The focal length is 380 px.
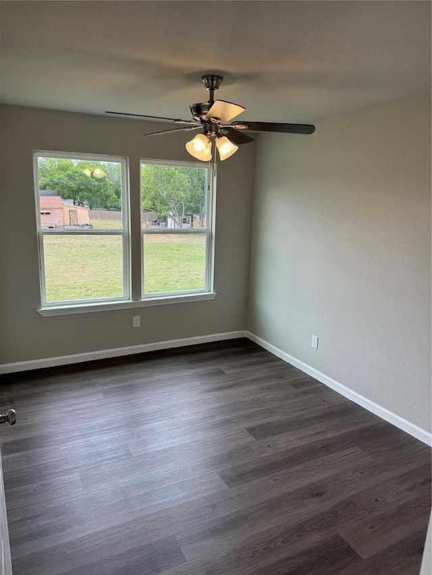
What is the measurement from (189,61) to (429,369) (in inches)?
101

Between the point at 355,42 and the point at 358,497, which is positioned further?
the point at 358,497

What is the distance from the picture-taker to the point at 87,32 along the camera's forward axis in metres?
1.77

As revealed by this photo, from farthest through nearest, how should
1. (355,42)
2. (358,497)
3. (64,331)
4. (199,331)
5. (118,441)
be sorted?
1. (199,331)
2. (64,331)
3. (118,441)
4. (358,497)
5. (355,42)

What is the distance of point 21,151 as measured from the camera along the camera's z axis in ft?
11.2

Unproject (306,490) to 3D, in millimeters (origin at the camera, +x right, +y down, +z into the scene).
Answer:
(542, 1222, 2297)

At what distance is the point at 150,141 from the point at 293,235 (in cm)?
177

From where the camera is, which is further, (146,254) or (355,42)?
(146,254)

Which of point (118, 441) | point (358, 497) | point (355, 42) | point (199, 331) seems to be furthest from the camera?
point (199, 331)

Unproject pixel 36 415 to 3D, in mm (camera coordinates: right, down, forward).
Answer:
(-1418, 1014, 3021)

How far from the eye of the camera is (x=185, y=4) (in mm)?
1492

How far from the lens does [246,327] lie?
4.93 meters

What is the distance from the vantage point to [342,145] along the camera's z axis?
3.31 metres

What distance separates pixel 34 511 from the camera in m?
2.09

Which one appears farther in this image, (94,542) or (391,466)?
(391,466)

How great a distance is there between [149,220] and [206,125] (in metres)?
1.99

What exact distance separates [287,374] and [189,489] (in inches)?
73.4

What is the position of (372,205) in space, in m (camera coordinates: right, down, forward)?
(1.26, -0.66, 3.08)

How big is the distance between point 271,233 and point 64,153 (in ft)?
7.47

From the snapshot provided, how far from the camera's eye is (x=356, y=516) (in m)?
2.12

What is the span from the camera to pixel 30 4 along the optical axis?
1.52 m

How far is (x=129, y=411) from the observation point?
10.2 feet

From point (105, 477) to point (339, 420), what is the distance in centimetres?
182
